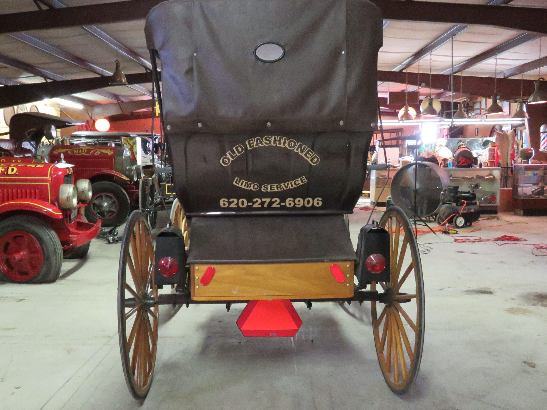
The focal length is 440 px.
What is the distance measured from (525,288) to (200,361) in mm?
3251

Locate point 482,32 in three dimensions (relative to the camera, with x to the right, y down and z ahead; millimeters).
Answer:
(4164, -3450, 9022)

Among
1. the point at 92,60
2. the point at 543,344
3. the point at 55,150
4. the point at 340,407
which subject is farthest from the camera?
the point at 92,60

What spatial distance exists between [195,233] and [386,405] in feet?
4.31

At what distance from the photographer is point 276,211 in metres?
2.50

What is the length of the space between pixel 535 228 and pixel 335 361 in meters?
6.73

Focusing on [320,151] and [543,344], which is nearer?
[320,151]

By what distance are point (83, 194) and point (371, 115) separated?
374 centimetres

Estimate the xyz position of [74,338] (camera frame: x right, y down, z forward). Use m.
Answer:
(-1.38, 0.92, 2.96)

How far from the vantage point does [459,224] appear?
792 centimetres

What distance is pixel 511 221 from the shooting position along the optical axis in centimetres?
884

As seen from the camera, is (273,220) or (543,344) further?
(543,344)

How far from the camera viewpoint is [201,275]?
2209mm

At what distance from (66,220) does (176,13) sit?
3.44 metres

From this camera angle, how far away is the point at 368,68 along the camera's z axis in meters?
2.25

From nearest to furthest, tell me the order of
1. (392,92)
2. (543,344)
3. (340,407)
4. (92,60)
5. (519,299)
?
1. (340,407)
2. (543,344)
3. (519,299)
4. (92,60)
5. (392,92)

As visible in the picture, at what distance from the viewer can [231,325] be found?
3239 millimetres

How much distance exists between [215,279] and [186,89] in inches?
37.8

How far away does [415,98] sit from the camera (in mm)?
16890

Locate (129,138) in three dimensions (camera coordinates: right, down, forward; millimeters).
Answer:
(-2915, -1350, 8694)

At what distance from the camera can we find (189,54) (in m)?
2.13

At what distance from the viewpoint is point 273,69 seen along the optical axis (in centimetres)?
218

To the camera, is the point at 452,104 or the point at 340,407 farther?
the point at 452,104
